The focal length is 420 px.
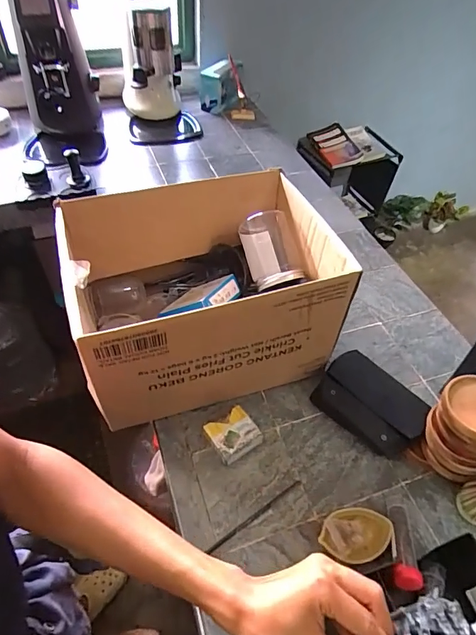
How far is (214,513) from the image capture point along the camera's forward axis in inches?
24.18

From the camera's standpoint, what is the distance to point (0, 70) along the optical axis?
140.9cm

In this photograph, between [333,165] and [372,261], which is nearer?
[372,261]

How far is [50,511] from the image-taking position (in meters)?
0.407

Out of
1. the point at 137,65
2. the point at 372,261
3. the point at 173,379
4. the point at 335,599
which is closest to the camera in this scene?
the point at 335,599

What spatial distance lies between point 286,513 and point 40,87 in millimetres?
1292

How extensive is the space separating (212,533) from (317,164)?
1.707 m

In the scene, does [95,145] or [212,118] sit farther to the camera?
[212,118]

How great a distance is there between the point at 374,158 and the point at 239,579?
2.079 m

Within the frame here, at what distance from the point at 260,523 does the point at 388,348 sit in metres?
0.430

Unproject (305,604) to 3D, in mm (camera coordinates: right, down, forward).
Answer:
(55, 235, 342)

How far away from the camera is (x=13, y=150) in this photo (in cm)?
127.8

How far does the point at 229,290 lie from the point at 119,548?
452 millimetres

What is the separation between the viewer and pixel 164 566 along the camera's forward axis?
391 millimetres

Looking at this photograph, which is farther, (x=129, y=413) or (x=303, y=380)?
(x=303, y=380)

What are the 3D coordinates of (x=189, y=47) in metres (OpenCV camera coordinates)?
(-0.184, -1.022, 1.588)

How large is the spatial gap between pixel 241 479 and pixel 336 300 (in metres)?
0.311

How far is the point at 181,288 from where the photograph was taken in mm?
861

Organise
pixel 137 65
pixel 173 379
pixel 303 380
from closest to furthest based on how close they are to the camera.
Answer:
pixel 173 379 < pixel 303 380 < pixel 137 65

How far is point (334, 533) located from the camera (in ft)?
1.893

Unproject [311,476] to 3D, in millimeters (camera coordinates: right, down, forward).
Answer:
(116, 250, 658)

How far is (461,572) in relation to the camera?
1.698ft

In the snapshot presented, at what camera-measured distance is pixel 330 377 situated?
722mm
